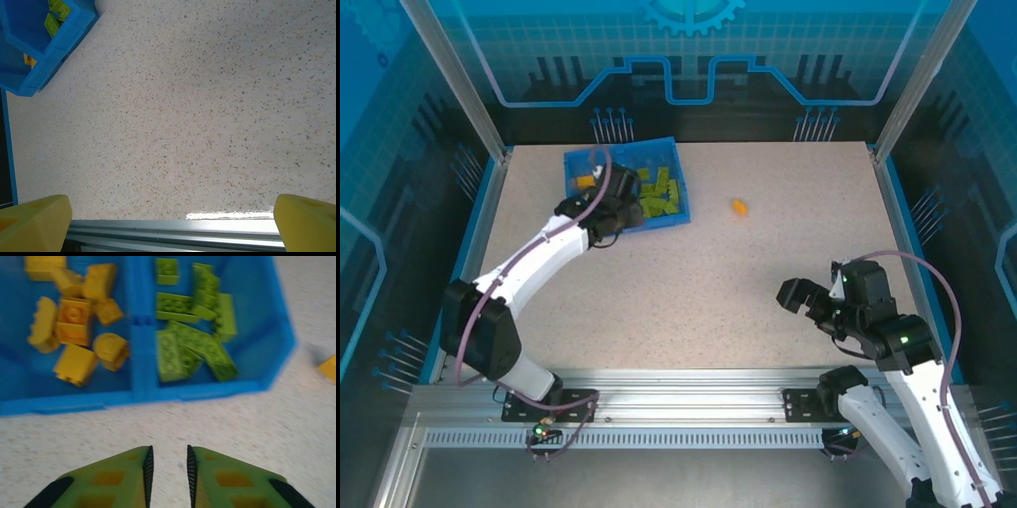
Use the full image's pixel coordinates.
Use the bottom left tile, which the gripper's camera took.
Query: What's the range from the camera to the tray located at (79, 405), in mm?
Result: About 209 millimeters.
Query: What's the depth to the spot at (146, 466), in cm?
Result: About 7.8 centimeters.
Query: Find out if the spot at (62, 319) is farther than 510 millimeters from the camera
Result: No.
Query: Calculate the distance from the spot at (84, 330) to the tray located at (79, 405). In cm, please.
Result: About 9.2 centimeters.
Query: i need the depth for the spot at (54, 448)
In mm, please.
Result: About 244 millimeters.
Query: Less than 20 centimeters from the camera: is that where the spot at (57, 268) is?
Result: No.
